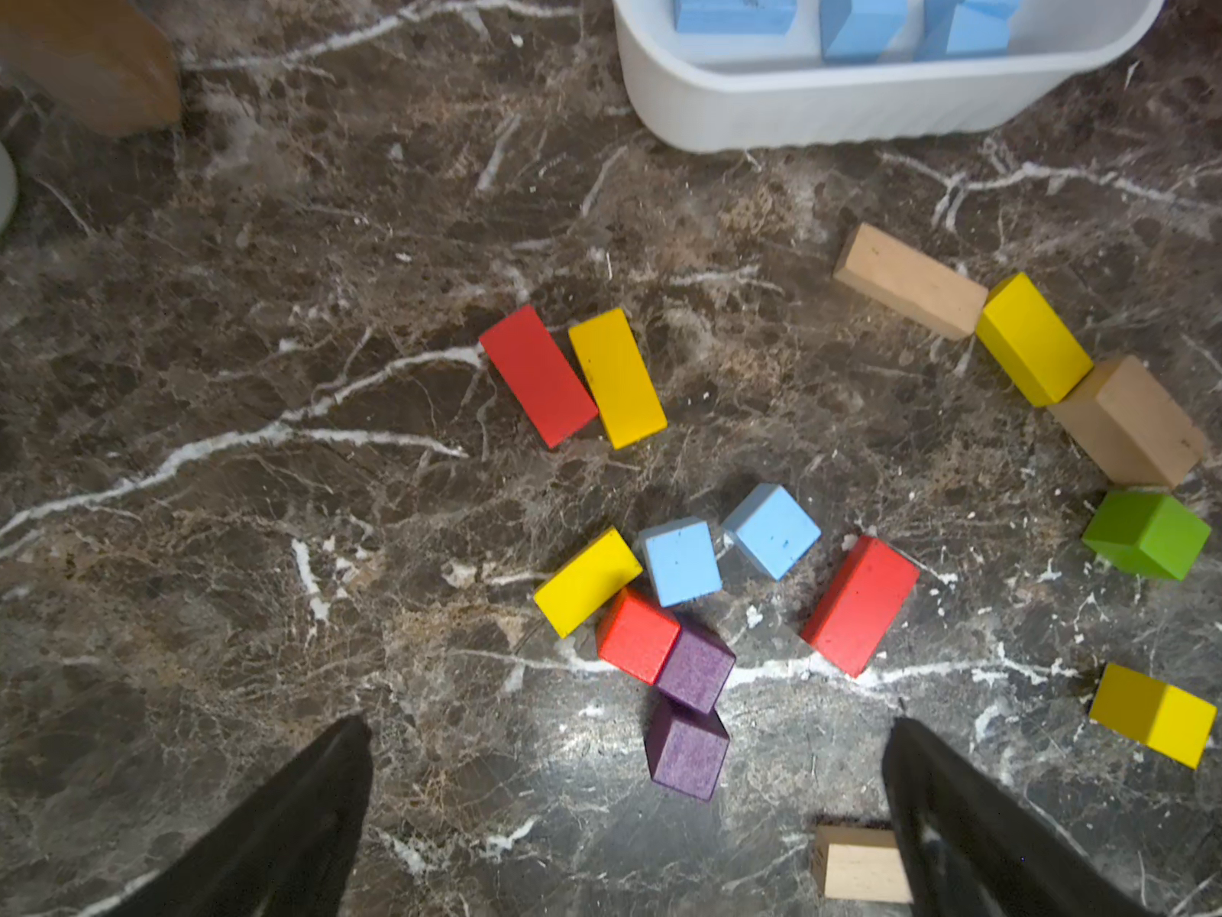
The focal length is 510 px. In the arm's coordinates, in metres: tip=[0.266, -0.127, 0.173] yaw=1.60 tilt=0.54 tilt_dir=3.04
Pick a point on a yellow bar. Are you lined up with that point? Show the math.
Yellow bar: at (603, 568)
Going straight down, the gripper lands at: (603, 591)
Offset right in the picture ≈ 0.000 m
Offset up in the picture ≈ 0.011 m
Picture right, in the arm's axes = (cos(yaw), sin(yaw)) = (cos(1.60), sin(1.60)) = (-0.029, 1.000)
Picture up, in the arm's axes = (-sin(yaw), cos(yaw)) = (-1.000, -0.029)
Move = offset right × picture right + offset up × picture up = 0.000 × (-0.029, 1.000) + 0.011 × (-1.000, -0.029) = (-0.011, 0.000) m
Goal = tip + move = (0.266, -0.127) + (-0.011, 0.000) = (0.255, -0.127) m
Distance to move = √((-0.011)² + 0.000²) = 0.011 m
Lined up (within 0.02 m)? 0.011 < 0.02, so yes
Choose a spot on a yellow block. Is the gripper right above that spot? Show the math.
Yellow block: at (603, 341)
Going straight down, the gripper lands at: (603, 591)
Offset right in the picture ≈ 0.000 m
Offset up in the picture ≈ 0.112 m
Picture right, in the arm's axes = (cos(yaw), sin(yaw)) = (cos(1.60), sin(1.60)) = (-0.029, 1.000)
Picture up, in the arm's axes = (-sin(yaw), cos(yaw)) = (-1.000, -0.029)
Move = offset right × picture right + offset up × picture up = 0.000 × (-0.029, 1.000) + 0.112 × (-1.000, -0.029) = (-0.112, -0.003) m
Goal = tip + move = (0.266, -0.127) + (-0.112, -0.003) = (0.154, -0.130) m
Distance to move = √((-0.112)² + (-0.003)²) = 0.112 m
Lined up (within 0.02 m)? 0.112 ≥ 0.02, so no
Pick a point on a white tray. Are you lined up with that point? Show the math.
White tray: at (720, 90)
Going straight down, the gripper lands at: (603, 591)
Offset right in the picture ≈ 0.046 m
Offset up in the picture ≈ 0.194 m
Picture right, in the arm's axes = (cos(yaw), sin(yaw)) = (cos(1.60), sin(1.60)) = (-0.029, 1.000)
Picture up, in the arm's axes = (-sin(yaw), cos(yaw)) = (-1.000, -0.029)
Move = offset right × picture right + offset up × picture up = 0.046 × (-0.029, 1.000) + 0.194 × (-1.000, -0.029) = (-0.195, 0.040) m
Goal = tip + move = (0.266, -0.127) + (-0.195, 0.040) = (0.071, -0.087) m
Distance to move = √((-0.195)² + 0.040²) = 0.199 m
Lined up (within 0.02 m)? 0.199 ≥ 0.02, so no
